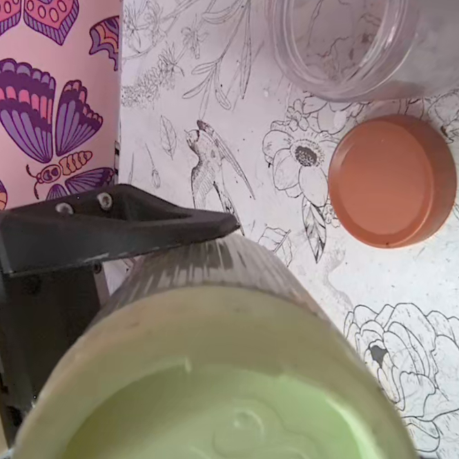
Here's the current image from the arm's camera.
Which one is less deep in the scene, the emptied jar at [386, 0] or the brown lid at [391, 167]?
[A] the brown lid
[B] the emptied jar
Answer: B
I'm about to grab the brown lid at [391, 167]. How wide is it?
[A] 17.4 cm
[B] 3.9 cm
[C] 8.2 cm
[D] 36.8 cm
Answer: C
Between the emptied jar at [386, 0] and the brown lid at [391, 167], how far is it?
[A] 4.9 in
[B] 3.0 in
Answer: A
